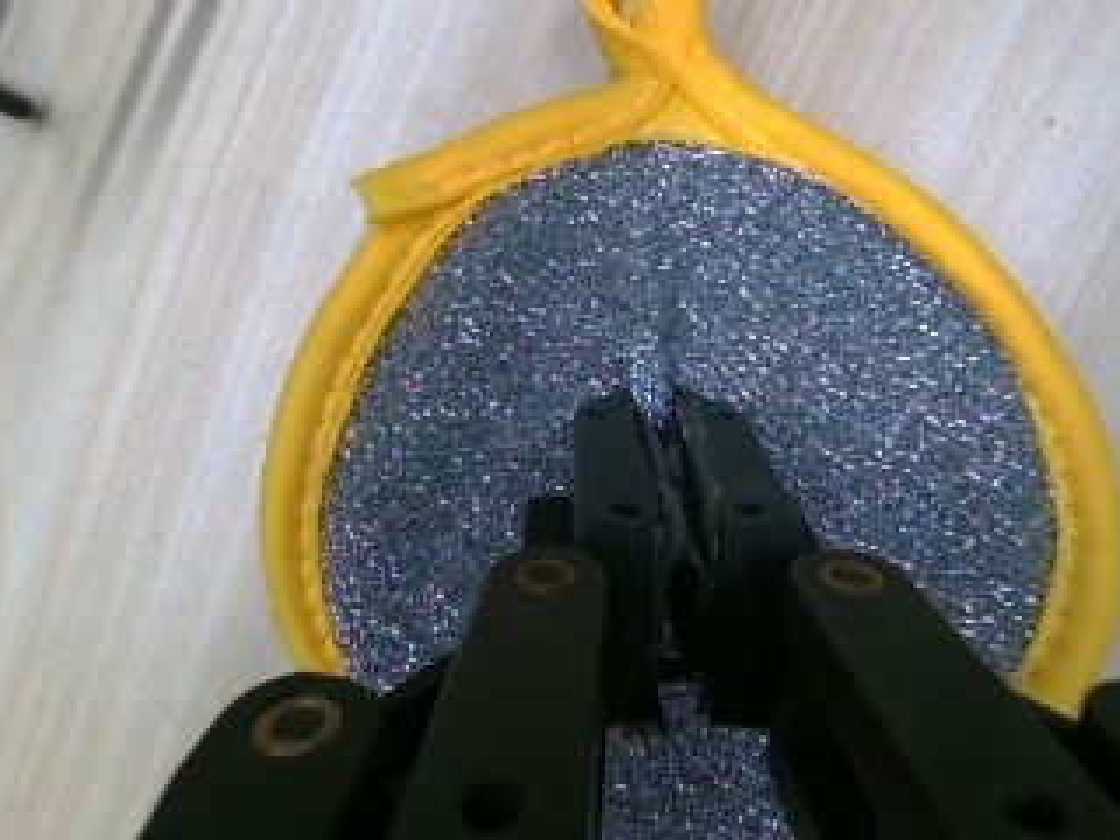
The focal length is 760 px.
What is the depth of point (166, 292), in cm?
13.5
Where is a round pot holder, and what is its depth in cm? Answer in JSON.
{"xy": [645, 239], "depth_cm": 9.8}
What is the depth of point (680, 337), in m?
0.101
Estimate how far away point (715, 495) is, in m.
0.083
